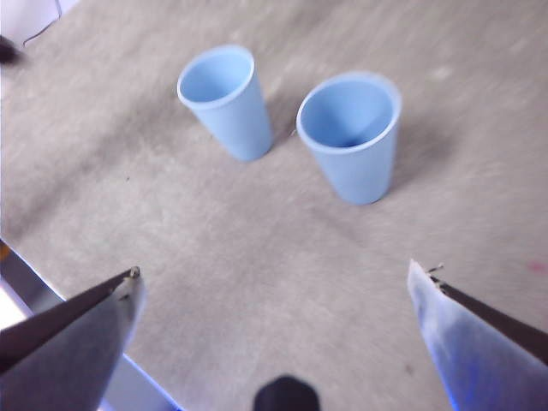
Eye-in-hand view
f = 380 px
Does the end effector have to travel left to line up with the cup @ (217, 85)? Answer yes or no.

Yes

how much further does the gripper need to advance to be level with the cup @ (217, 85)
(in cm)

About 32.5 cm.

